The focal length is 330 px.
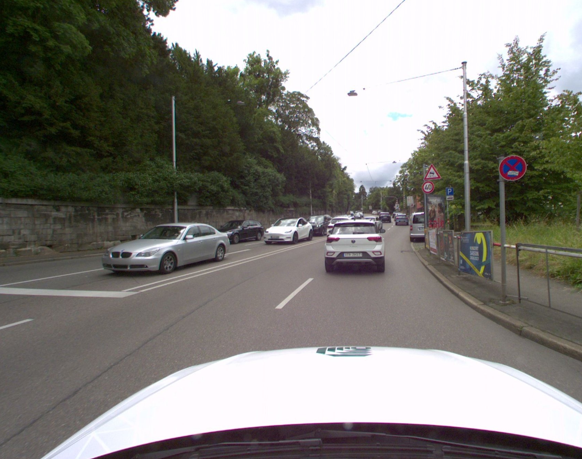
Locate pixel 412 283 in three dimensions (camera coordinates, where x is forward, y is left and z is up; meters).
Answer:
(7.74, -2.98, -1.29)

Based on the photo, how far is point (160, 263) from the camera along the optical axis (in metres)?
10.1

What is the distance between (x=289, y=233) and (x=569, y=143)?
14.0 metres

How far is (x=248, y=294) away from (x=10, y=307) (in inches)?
165

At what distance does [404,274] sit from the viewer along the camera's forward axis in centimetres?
891

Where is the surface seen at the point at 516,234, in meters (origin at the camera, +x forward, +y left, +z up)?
(11.50, -8.57, -0.21)

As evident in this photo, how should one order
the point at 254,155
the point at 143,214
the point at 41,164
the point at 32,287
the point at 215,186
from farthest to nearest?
the point at 254,155 > the point at 215,186 > the point at 143,214 > the point at 41,164 > the point at 32,287

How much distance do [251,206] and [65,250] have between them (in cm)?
1547

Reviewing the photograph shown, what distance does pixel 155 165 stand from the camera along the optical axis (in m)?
20.8

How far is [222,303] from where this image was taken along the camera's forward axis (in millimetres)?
6530

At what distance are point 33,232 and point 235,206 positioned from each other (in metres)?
14.2

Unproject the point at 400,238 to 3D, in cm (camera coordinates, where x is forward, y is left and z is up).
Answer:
(2287, -789, -62)

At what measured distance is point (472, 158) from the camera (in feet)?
58.1

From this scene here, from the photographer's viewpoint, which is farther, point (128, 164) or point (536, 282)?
point (128, 164)

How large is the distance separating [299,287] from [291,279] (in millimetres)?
1135

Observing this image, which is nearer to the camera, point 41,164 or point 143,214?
point 41,164

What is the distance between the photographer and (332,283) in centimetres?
813

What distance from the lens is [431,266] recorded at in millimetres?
9505

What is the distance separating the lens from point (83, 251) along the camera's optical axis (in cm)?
1669

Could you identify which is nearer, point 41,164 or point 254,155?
point 41,164

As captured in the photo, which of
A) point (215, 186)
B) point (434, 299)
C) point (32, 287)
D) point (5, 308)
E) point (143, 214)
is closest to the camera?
point (434, 299)

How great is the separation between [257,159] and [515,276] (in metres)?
29.9

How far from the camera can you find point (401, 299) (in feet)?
20.8
